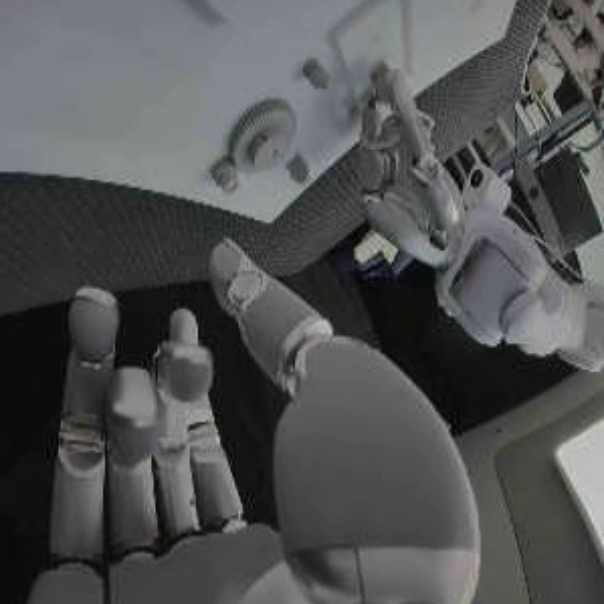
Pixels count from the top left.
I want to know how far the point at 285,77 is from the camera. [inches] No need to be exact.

approx. 7 inches

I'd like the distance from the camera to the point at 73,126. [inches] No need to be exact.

approx. 4 inches

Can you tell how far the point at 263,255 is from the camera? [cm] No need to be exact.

approx. 49 centimetres

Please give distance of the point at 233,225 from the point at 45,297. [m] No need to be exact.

approx. 0.22 metres

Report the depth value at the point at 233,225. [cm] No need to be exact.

approx. 33 centimetres

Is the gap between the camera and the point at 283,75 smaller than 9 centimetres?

no

